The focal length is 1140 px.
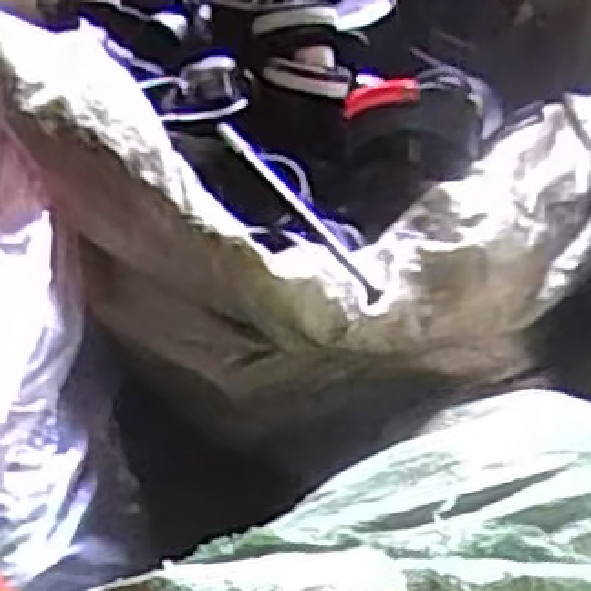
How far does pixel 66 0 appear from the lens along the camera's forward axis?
94.2 centimetres

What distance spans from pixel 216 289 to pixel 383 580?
0.301 m

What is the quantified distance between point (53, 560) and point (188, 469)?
0.166 m

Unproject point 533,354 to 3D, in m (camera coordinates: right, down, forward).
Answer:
(0.178, 0.045, 0.857)

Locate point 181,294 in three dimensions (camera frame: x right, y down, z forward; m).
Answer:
(-0.078, 0.000, 0.772)

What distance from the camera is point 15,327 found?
2.301ft

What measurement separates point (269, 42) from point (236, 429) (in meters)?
0.325

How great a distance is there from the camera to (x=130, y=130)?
774mm

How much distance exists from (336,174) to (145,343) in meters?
0.205

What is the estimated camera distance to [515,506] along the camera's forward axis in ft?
1.917

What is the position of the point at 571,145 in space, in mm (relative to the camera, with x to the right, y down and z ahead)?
(215, -116, 901)

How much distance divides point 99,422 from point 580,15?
66.1cm

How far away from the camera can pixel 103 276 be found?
2.633ft

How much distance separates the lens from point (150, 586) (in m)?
0.522

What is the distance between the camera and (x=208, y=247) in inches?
29.03

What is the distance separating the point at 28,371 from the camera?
0.708 meters

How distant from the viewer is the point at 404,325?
751 millimetres
